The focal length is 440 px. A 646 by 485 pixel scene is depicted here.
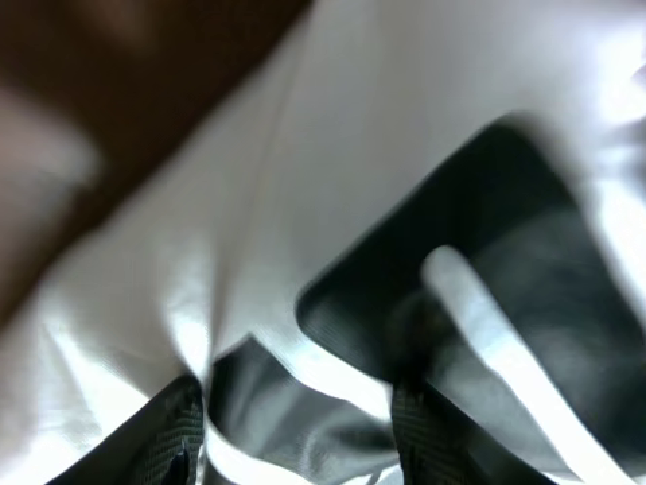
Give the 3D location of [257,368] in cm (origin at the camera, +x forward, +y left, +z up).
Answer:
(13.7, 2.1, -4.0)

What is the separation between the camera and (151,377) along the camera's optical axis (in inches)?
5.60

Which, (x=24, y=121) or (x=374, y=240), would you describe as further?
(x=374, y=240)

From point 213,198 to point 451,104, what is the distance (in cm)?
7.4

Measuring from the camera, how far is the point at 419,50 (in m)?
0.118

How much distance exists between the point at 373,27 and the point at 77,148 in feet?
0.260

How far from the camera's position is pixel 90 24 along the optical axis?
0.295ft

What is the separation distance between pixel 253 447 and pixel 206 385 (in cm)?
2.5

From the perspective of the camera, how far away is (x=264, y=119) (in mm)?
114

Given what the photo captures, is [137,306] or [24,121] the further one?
[137,306]

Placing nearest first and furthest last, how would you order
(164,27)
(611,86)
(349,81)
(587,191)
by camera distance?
(164,27) → (349,81) → (611,86) → (587,191)

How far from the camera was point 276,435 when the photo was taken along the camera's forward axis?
13.9 centimetres

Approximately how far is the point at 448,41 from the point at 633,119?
0.081m

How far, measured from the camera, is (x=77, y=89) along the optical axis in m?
0.096

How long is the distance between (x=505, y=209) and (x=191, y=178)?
0.096 meters

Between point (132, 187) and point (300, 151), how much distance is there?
46 mm

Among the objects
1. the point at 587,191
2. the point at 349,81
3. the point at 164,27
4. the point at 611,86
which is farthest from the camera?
the point at 587,191

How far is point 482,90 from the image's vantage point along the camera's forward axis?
130 mm

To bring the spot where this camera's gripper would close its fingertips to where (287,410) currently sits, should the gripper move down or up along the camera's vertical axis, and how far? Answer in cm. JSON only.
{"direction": "down", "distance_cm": 1.9}

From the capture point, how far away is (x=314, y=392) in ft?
0.453

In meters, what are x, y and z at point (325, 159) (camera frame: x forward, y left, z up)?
(0.125, 0.000, 0.024)

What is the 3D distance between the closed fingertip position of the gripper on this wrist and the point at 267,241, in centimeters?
5.1

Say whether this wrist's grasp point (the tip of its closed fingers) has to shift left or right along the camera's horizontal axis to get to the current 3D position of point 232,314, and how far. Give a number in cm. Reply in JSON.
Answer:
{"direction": "left", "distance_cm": 2.3}

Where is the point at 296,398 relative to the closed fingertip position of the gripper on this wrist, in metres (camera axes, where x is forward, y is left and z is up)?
(0.043, 0.002, -0.015)

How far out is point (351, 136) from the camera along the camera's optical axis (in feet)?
0.406

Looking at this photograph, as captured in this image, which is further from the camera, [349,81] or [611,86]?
[611,86]

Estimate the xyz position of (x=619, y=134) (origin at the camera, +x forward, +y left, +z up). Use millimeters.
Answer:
(156, -102, 38)
